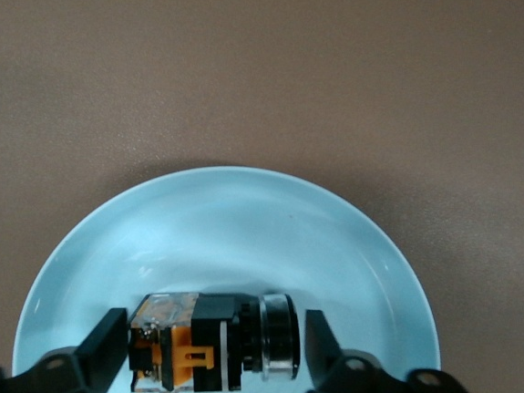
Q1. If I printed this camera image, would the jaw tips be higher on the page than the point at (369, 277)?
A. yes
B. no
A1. B

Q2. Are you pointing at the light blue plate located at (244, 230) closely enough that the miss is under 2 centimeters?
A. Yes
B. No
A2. B

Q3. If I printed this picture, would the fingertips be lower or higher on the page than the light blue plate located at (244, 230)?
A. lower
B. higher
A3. A

